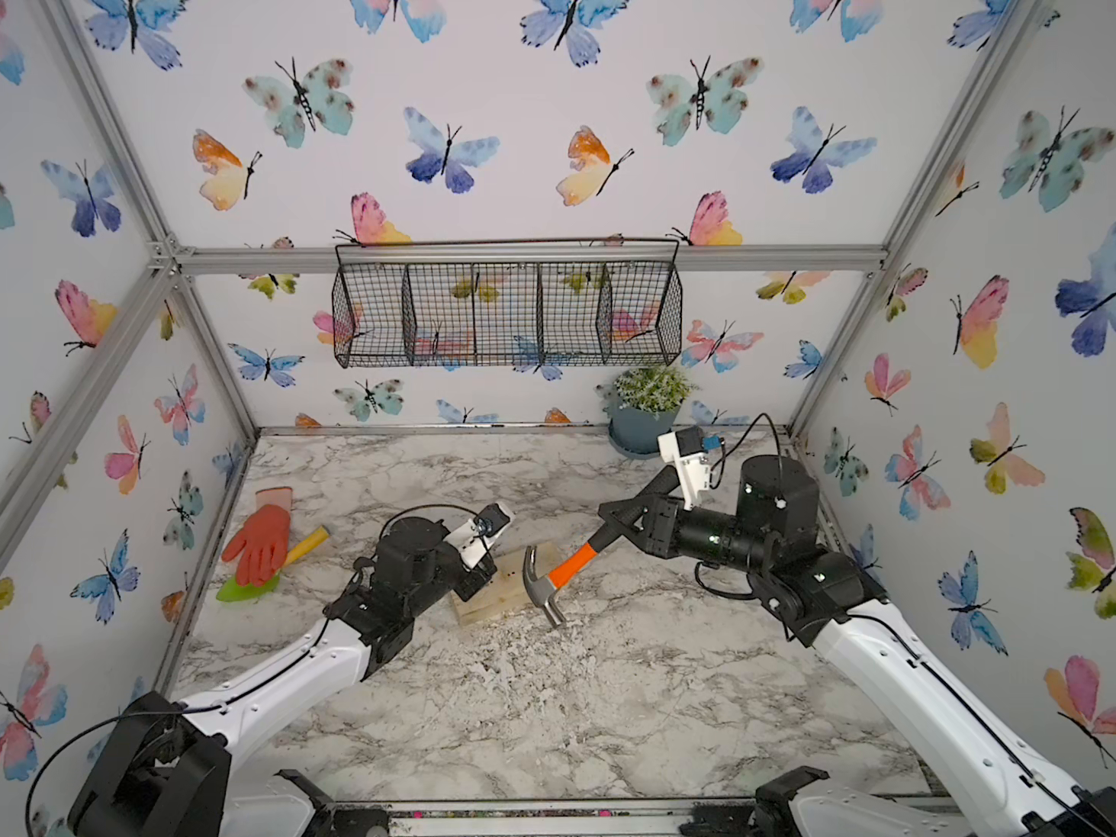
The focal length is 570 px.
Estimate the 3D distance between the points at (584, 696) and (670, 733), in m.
0.13
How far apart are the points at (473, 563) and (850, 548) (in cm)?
80.2
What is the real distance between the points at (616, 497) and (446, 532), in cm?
49.2
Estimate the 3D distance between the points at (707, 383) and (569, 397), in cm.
27.8
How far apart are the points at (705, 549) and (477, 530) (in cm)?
29.2
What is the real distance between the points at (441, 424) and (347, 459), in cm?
22.2
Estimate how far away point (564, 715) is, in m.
0.86
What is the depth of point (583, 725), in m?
0.85
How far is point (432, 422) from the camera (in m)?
1.27
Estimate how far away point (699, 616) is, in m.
0.96
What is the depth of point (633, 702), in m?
0.88
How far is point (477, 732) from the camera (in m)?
0.85
